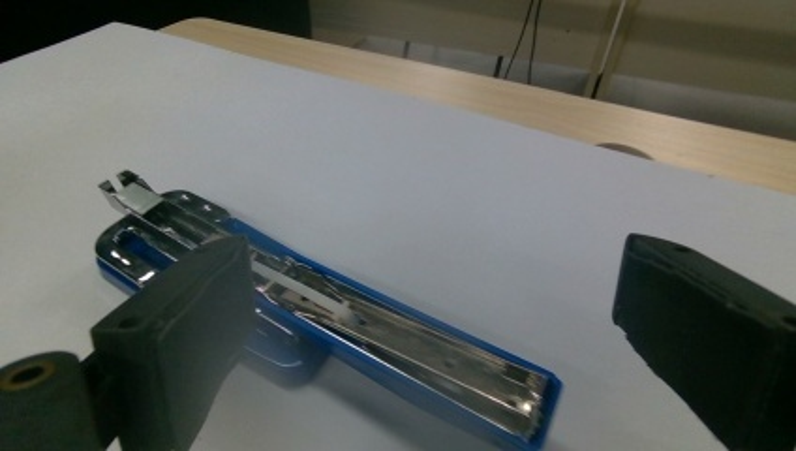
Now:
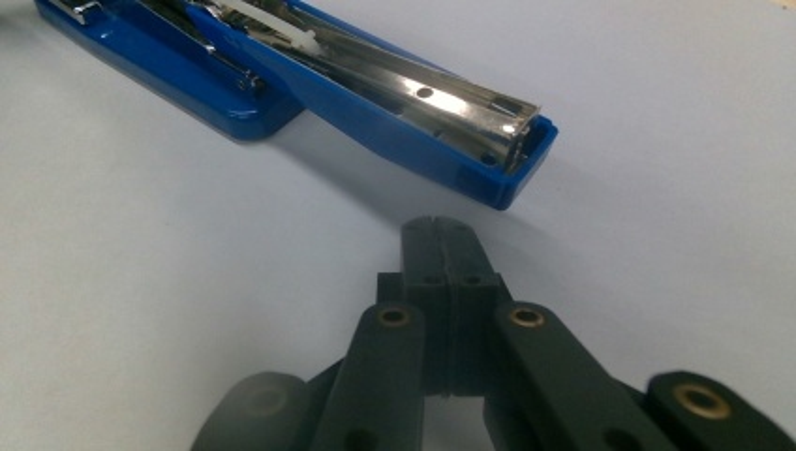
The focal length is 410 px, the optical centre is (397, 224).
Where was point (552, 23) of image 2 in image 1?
[531, 220]
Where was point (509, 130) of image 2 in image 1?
[527, 408]
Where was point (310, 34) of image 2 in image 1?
[345, 304]
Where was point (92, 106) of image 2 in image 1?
hidden
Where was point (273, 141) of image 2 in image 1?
[315, 383]
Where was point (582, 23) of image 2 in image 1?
[555, 216]
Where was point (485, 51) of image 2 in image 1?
[480, 258]
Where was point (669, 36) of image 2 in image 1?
[629, 219]
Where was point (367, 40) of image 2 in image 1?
[392, 306]
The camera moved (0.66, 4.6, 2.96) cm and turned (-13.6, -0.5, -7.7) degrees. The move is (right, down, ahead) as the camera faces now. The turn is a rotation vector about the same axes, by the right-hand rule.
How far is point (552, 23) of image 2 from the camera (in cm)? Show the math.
Same point in image 1: (531, 220)
Lens distortion: small
Corrected for the turn = (531, 220) rotated by (13.6, 0.5, 7.7) degrees = (544, 140)
Shift in y = 140 - 23 = 117 px
Pixels from centre = 140 - 224 = -84 px
Depth = (focal length * move down - pixels from centre * move ahead) / shift = (410 * 4.6 - (-84) * 2.96) / 117 = (1886 - (-248.64)) / 117 = 2134.64 / 117 = 18.2 cm
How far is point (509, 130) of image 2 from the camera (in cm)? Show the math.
Same point in image 1: (527, 408)
Lens distortion: small
Corrected for the turn = (527, 408) rotated by (13.6, 0.5, 7.7) degrees = (503, 315)
Shift in y = 315 - 130 = 185 px
Pixels from centre = 315 - 224 = 91 px
Depth = (focal length * move down - pixels from centre * move ahead) / shift = (410 * 4.6 - 91 * 2.96) / 185 = (1886 - 269.36) / 185 = 1616.64 / 185 = 8.7 cm
